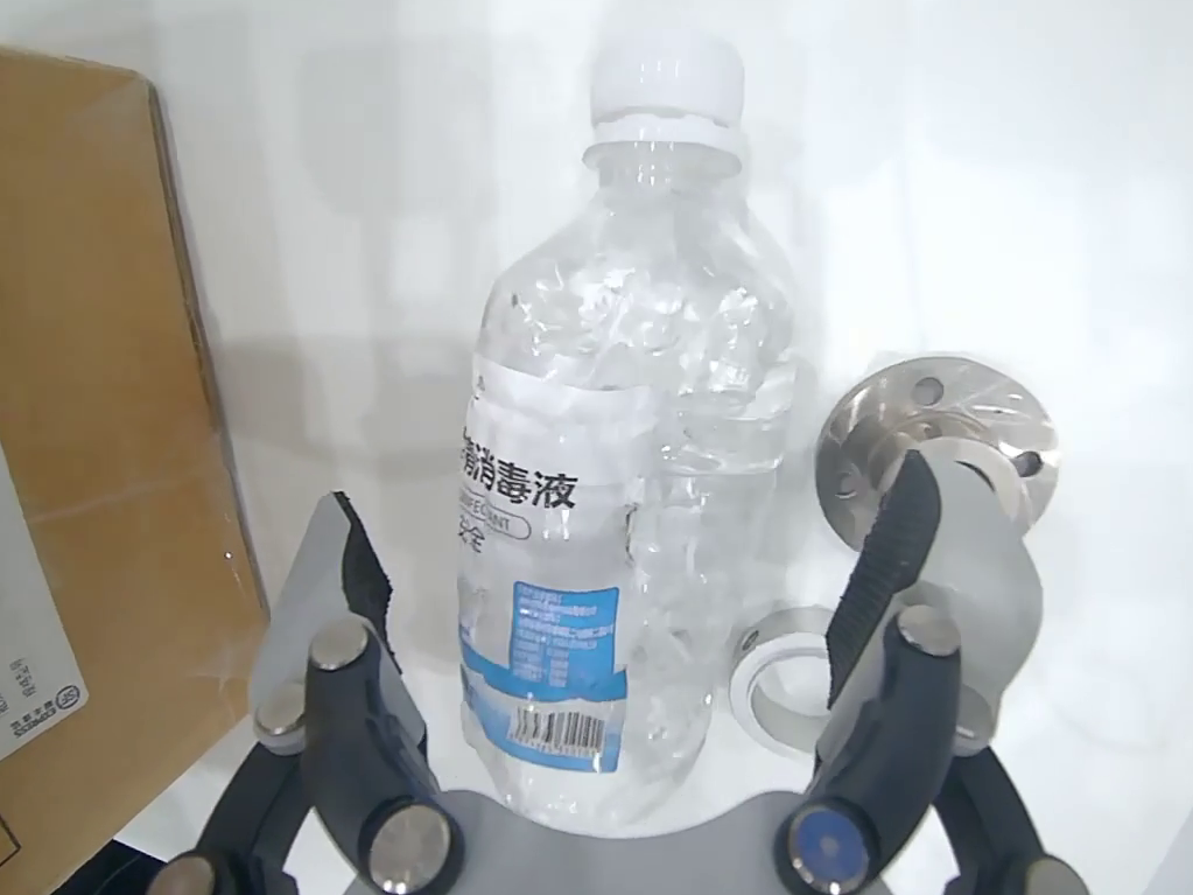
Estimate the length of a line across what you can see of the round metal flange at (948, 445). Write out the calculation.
Physical span ≈ 5.7 cm
Edges: (817, 461), (1054, 433)
Apparent span = √((1054 − 817)² + (461 − 433)²) = 239 px
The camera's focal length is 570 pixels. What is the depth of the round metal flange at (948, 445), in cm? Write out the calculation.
Depth = focal length × physical span ÷ apparent span = 570 × 5.7 ÷ 239 = 13.6 cm
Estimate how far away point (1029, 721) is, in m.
0.16
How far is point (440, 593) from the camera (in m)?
0.21
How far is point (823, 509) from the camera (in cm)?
15.3
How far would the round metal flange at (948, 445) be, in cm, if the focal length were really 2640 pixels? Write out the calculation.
Depth = focal length × physical span ÷ apparent span = 2640 × 5.7 ÷ 239 = 63.0 cm
